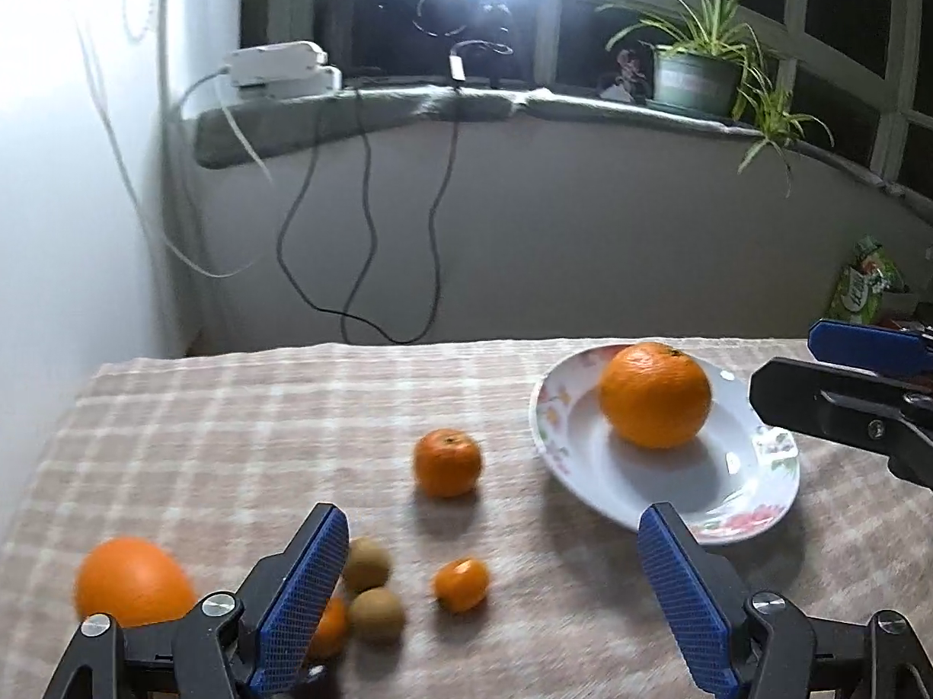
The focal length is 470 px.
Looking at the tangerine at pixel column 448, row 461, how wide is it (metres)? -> 0.038 m.
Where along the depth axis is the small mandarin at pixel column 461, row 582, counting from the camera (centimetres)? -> 20.0 cm.
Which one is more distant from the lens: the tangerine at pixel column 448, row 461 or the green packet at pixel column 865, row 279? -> The green packet.
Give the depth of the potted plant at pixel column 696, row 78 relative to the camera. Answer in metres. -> 0.558 m.
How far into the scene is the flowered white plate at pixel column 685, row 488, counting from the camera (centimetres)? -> 26.9 cm.
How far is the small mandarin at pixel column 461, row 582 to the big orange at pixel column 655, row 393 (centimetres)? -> 15.3 cm.
